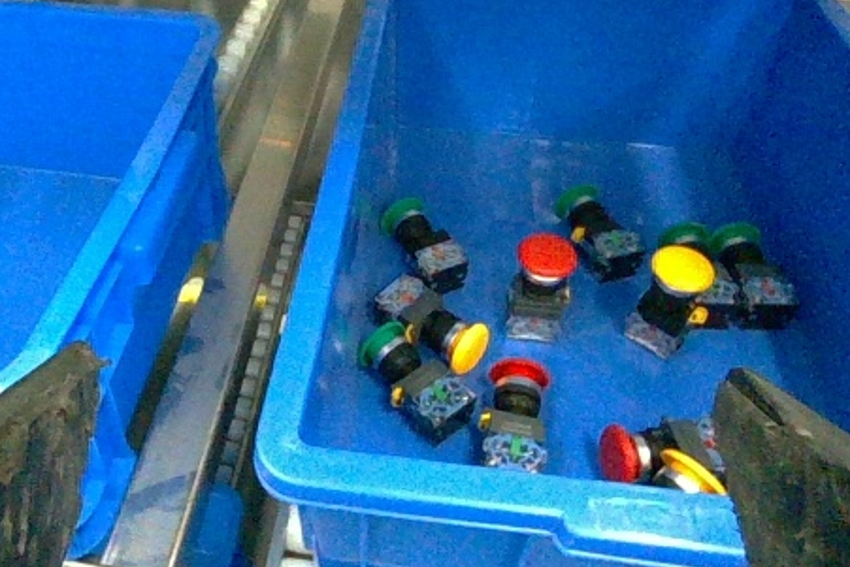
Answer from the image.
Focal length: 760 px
Query: how much distance between gripper fingers and the button crate at (325, 240)
(Unit: centimetres) Use a full sentence.
Result: The gap between the jaw tips and the button crate at (325, 240) is about 29.2 centimeters.
